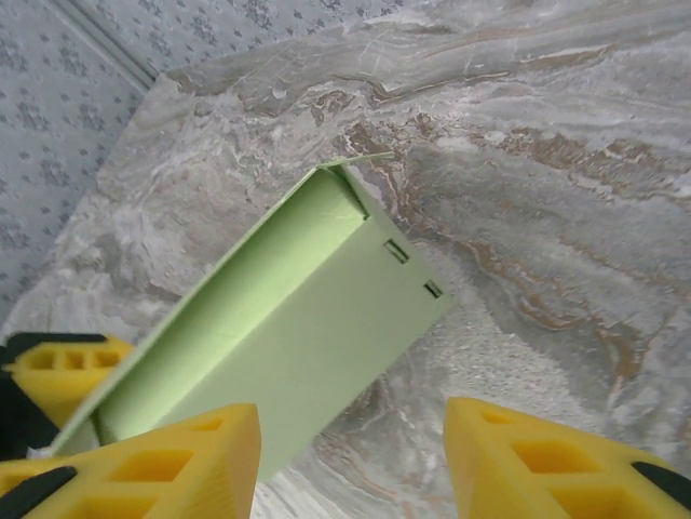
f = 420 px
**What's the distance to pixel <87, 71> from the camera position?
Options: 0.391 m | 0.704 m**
0.704 m

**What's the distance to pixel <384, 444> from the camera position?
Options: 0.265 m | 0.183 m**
0.265 m

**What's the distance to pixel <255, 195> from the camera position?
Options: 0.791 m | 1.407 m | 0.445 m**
0.445 m

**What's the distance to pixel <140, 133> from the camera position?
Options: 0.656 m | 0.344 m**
0.656 m

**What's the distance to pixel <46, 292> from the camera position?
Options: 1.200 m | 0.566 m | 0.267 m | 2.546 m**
0.566 m

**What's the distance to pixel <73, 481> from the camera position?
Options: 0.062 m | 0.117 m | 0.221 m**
0.062 m

